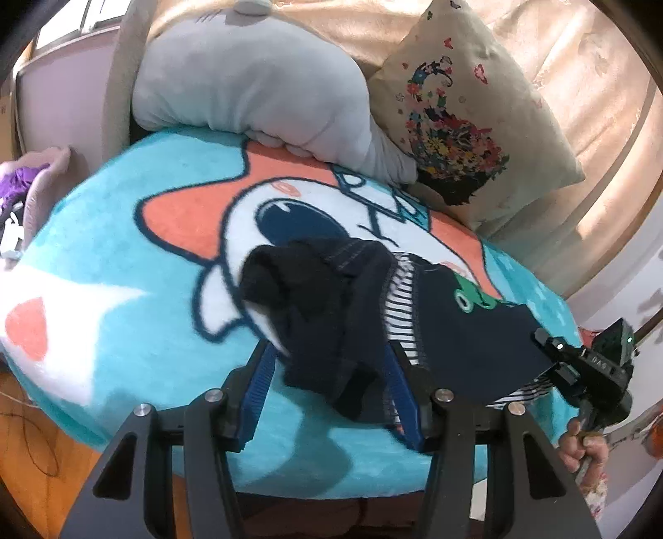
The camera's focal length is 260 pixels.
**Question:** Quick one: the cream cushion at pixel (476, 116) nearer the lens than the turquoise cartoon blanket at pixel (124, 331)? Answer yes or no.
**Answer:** no

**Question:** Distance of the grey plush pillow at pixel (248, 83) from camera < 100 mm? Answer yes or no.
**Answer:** no

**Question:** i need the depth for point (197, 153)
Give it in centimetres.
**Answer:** 25.2 cm

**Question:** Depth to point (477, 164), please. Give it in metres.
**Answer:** 0.294 m

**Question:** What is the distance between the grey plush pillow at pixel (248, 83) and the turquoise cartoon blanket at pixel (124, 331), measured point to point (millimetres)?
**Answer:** 278 mm

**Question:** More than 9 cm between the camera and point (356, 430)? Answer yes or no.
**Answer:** yes

